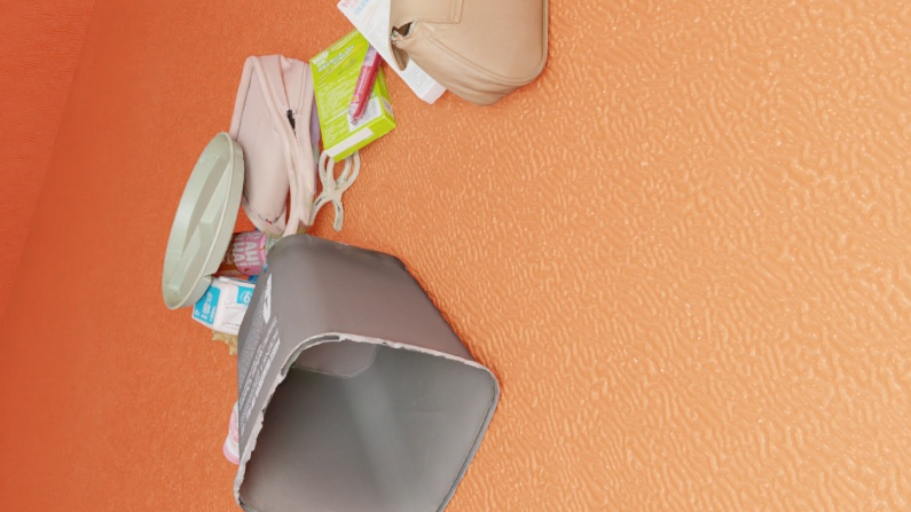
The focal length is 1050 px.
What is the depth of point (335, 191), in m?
1.21
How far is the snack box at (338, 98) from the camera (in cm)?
121.2
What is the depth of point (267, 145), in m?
1.23
